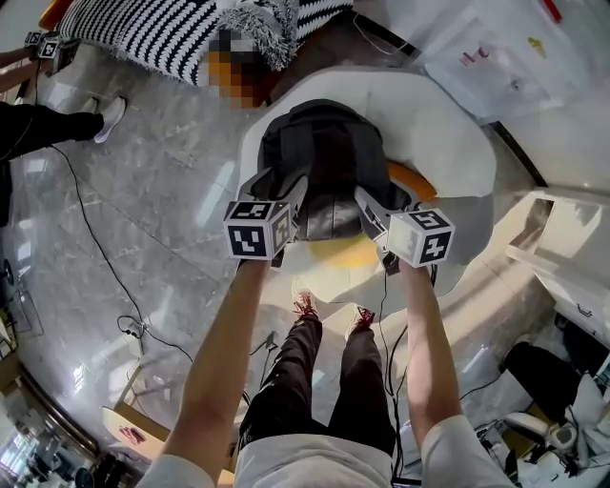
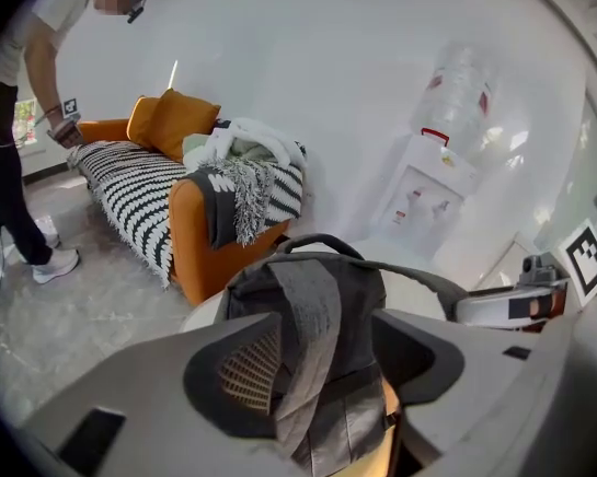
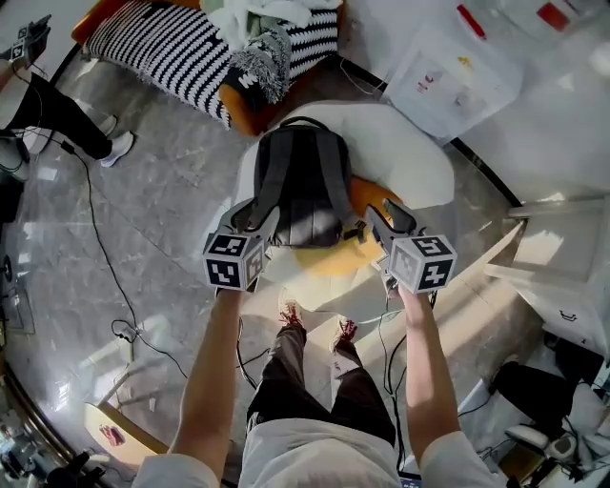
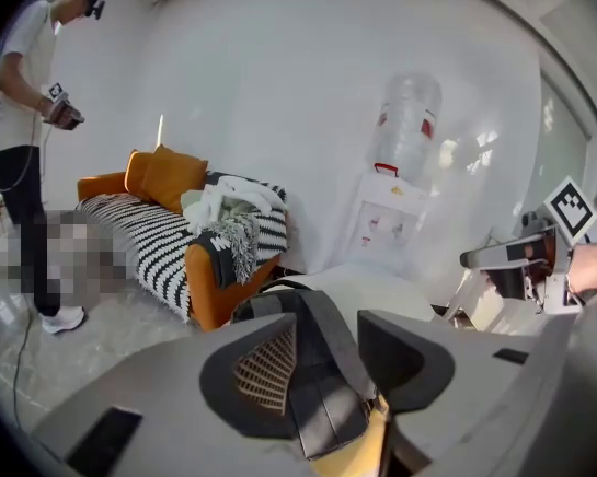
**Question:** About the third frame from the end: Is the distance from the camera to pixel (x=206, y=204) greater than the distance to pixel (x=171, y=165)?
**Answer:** Nope.

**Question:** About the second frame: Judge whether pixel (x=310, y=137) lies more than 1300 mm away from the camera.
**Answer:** Nope.

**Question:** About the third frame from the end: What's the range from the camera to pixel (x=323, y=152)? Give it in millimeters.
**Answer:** 748 mm.

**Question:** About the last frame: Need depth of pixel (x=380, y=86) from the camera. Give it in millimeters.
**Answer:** 603 mm.

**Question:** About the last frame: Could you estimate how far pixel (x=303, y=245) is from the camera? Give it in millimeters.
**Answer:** 1054 mm.

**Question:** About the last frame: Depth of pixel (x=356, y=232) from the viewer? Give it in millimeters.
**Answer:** 631 mm.

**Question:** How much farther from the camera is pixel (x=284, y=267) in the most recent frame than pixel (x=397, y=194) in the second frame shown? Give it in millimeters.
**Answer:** 699 mm.

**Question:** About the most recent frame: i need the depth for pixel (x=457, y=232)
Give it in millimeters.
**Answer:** 752 mm.

